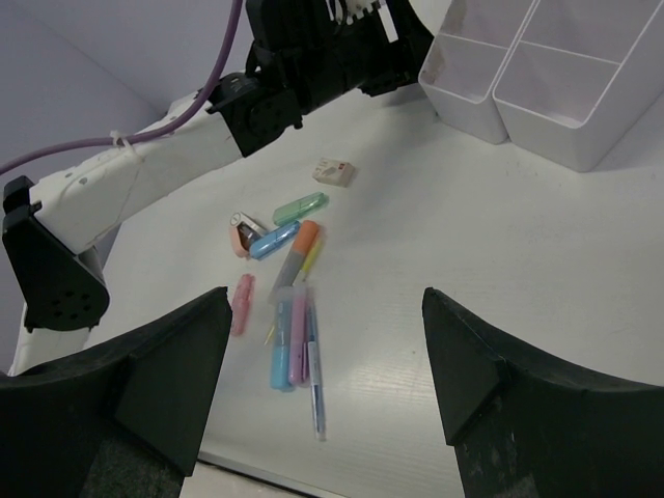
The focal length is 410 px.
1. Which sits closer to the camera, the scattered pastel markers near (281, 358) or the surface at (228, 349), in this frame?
the scattered pastel markers near (281, 358)
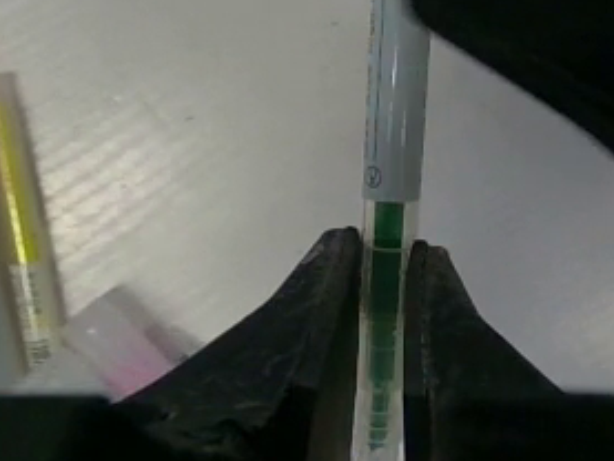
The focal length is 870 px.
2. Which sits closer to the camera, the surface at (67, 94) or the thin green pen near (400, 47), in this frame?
the thin green pen near (400, 47)
